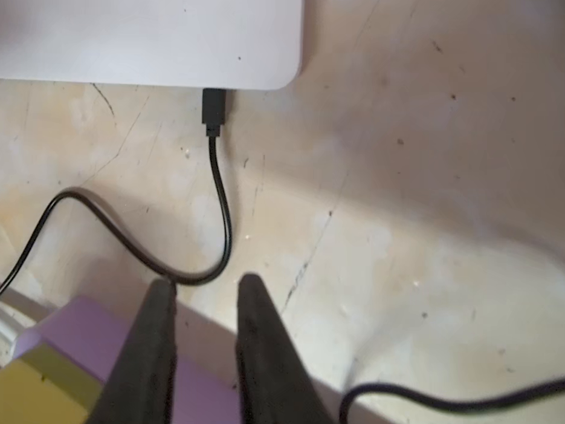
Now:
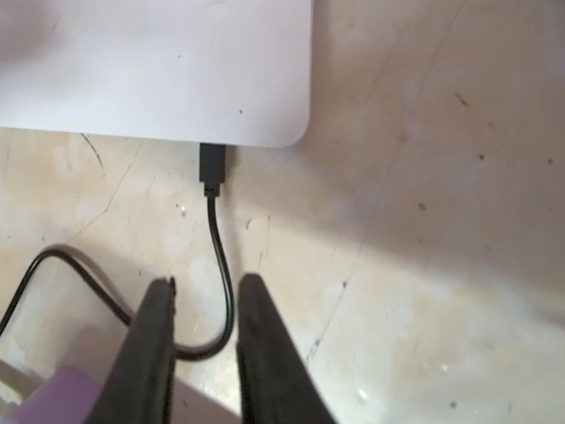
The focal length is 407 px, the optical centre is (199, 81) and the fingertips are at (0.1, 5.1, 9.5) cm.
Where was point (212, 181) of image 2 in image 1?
[213, 123]
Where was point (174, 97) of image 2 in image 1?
[179, 48]
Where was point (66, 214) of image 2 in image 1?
[81, 159]
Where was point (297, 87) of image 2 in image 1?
[290, 37]
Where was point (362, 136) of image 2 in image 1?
[348, 81]
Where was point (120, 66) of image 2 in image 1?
[129, 22]
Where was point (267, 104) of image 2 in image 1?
[263, 52]
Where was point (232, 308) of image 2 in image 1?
[231, 240]
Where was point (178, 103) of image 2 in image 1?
[183, 52]
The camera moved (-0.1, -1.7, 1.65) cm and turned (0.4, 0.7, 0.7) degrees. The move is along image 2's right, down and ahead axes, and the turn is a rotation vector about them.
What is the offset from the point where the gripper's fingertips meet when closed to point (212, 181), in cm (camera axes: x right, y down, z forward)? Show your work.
Same point in image 1: (213, 123)
Lens distortion: small
Corrected for the turn = (213, 123) rotated by (-0.4, -0.7, -0.7) degrees = (209, 126)
Parallax in y = 126 - 181 = -55 px
Pixels from centre = 126 - 81 = 45 px
Depth = (focal length × move down - pixels from centre × move ahead) / parallax = (407 × (-1.7) - 45 × 1.65) / (-55) = (-691.9 - 74.25) / (-55) = -766.15 / (-55) = 13.9 cm
Right of the camera ≈ 0.4 cm
Down from the camera ≈ 3.2 cm
Offset = (right, down, depth) - fingertips = (0.4, 3.2, 13.9) - (0.1, 5.1, 9.5) = (0.3, -1.9, 4.4) cm
Would the fingertips close on that exact spot? no
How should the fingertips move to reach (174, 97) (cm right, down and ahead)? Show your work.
Same point in image 1: (179, 48)
Lens distortion: small
Corrected for the turn = (179, 48) rotated by (-0.4, -0.7, -0.7) degrees = (174, 51)
Parallax in y = 51 - 97 = -46 px
Pixels from centre = 51 - 81 = -30 px
Depth = (focal length × move down - pixels from centre × move ahead) / parallax = (407 × (-1.7) - (-30) × 1.65) / (-46) = (-691.9 - (-49.5)) / (-46) = -642.4 / (-46) = 14.0 cm
Right of the camera = (x - centre x) × depth / focal length = (174 - 199) × 14.0 / 407 = -0.9 cm
Down from the camera = (y - centre y) × depth / focal length = (97 - 81) × 14.0 / 407 = 0.6 cm
Offset = (right, down, depth) - fingertips = (-0.9, 0.6, 14.0) - (0.1, 5.1, 9.5) = (-1.0, -4.5, 4.5) cm
Would the fingertips close on that exact spot? no
